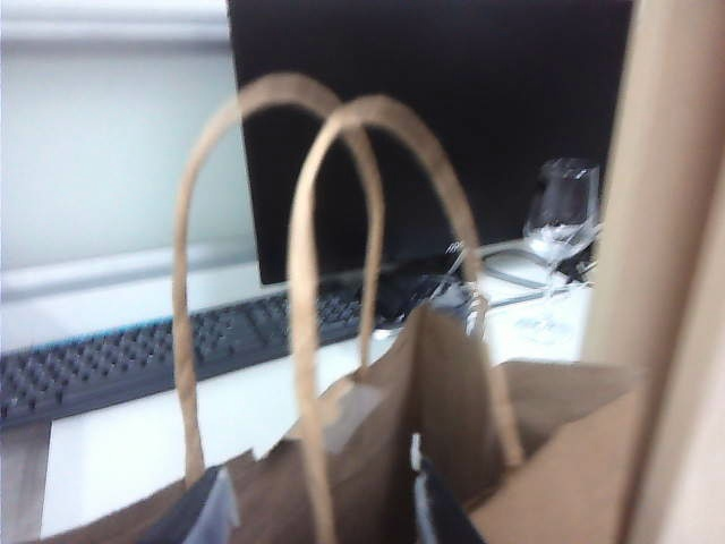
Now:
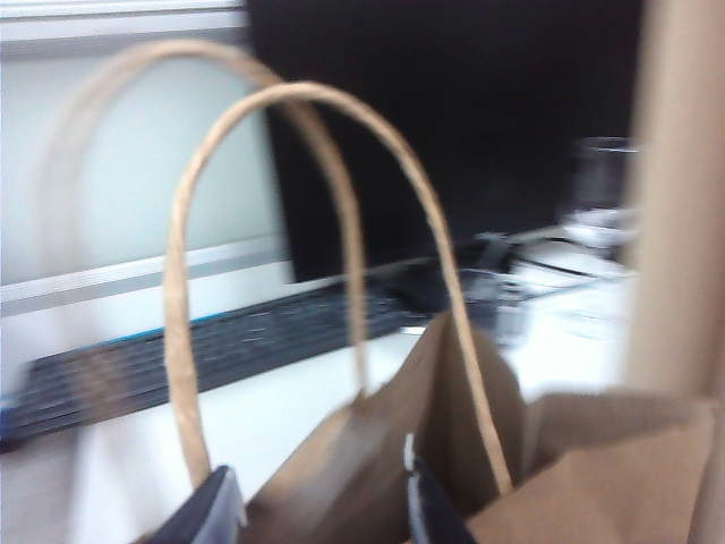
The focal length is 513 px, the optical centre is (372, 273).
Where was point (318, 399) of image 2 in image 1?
[288, 397]
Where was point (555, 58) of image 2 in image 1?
[518, 83]
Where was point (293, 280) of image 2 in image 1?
[261, 282]
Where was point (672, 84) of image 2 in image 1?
[630, 121]
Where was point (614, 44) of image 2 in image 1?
[570, 74]
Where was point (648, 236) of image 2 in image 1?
[606, 247]
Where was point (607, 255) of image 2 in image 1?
[556, 267]
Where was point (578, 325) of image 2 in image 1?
[531, 332]
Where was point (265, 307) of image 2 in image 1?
[233, 308]
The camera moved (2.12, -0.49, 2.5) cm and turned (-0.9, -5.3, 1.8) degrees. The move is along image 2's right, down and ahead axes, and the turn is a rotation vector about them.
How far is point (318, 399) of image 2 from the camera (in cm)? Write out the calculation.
Match in image 1: (288, 397)
Lens distortion: small
Without the rotation = (288, 397) rotated by (0.9, 5.3, -1.8) degrees = (340, 389)
Parallax in x = 340 - 318 = 22 px
Pixels from centre = 340 - 372 = -32 px
Depth = (focal length * move right - pixels from centre * move ahead) / parallax = (513 * 2.12 - (-32) * 2.5) / 22 = (1087.56 - (-80)) / 22 = 1167.56 / 22 = 53.1 cm
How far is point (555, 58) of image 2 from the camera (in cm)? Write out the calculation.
Match in image 1: (518, 83)
Lens distortion: small
Without the rotation = (518, 83) rotated by (0.9, 5.3, -1.8) degrees = (565, 62)
Parallax in x = 565 - 555 = 10 px
Pixels from centre = 565 - 372 = 193 px
Depth = (focal length * move right - pixels from centre * move ahead) / parallax = (513 * 2.12 - 193 * 2.5) / 10 = (1087.56 - 482.5) / 10 = 605.06 / 10 = 60.5 cm
